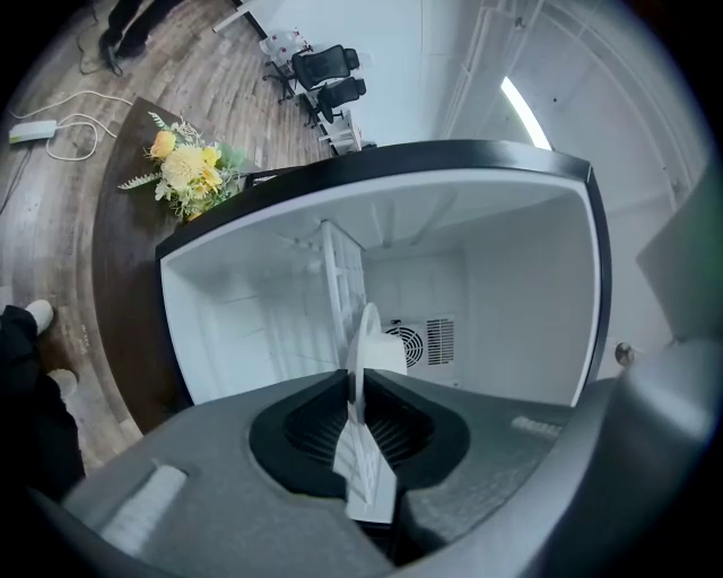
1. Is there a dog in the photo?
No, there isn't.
2. The surface at (314,145) or the fan vent seen at (425,346), farther from camera?
the surface at (314,145)
3. the depth at the surface at (458,160)? Roughly is fine.
3 in
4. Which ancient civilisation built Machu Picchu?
The Inca
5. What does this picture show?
It shows a wide-angle view of a gripper reaching into an open, white-lined compartment in an indoor room with chairs and flowers nearby.
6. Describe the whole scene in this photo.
A gripper with grey and black jaws holds a white item in front of an open, white-lined compartment that has a round vent and a slotted vent at the back. Around it are a dark wooden surface with a bunch of yellow and white flowers, a wood-look floor and black office chairs. Parts of people's legs and feet can be seen near the left side.
